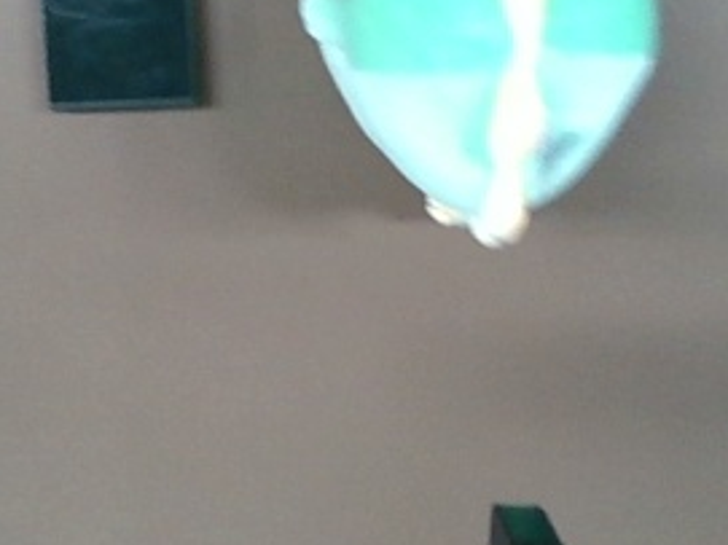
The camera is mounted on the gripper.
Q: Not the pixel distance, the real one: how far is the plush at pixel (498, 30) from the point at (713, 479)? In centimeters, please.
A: 31.5 centimeters.
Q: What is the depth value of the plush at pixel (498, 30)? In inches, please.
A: 12.7 inches.
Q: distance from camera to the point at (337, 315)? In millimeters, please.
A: 524 millimeters.
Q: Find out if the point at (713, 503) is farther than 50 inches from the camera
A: No.
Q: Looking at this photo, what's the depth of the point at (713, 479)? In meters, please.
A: 0.549 meters.
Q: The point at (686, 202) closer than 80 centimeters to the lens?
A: Yes.
